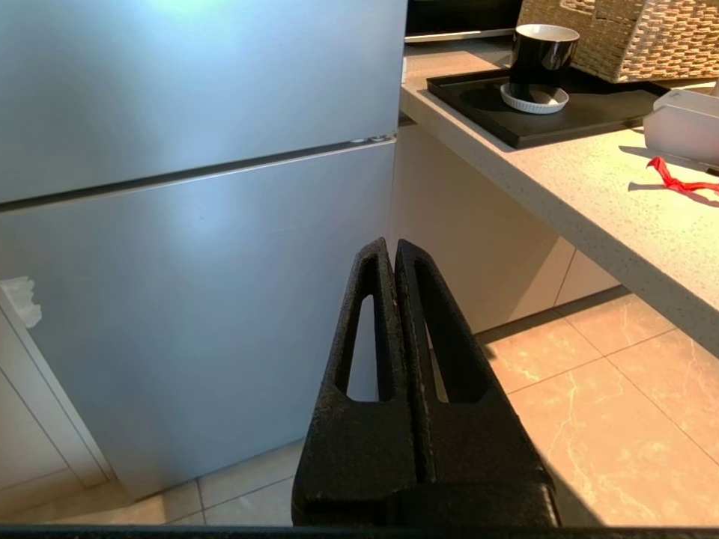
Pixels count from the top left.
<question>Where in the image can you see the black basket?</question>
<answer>No black basket in view, so I can't say.</answer>
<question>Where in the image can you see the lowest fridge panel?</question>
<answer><185, 299></answer>
